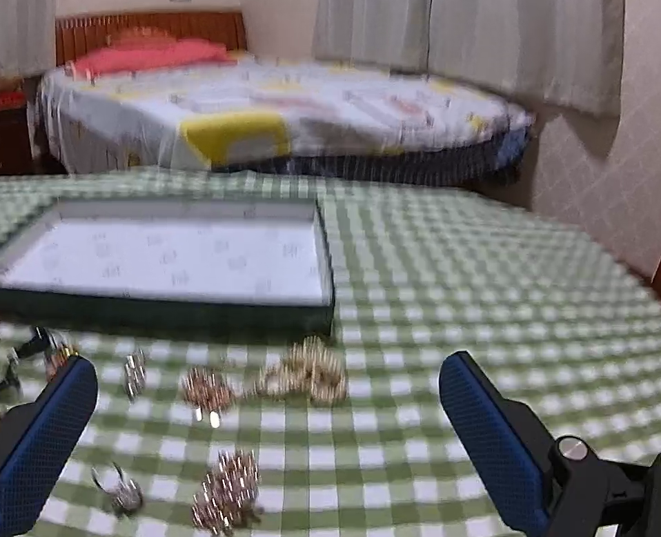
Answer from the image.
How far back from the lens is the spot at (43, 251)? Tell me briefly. Along the camera's viewing axis, the spot at (43, 251) is 391 mm out.
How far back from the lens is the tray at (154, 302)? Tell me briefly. Along the camera's viewing axis, the tray at (154, 302) is 293 mm out.
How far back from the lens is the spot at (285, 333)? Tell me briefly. Along the camera's viewing axis, the spot at (285, 333) is 320 mm out.
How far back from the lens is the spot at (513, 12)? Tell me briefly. Along the camera's viewing axis, the spot at (513, 12) is 1324 mm out.
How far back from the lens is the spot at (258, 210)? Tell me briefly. Along the camera's viewing axis, the spot at (258, 210) is 484 mm out.
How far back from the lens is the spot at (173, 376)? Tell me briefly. Along the camera's viewing axis, the spot at (173, 376) is 274 mm out.
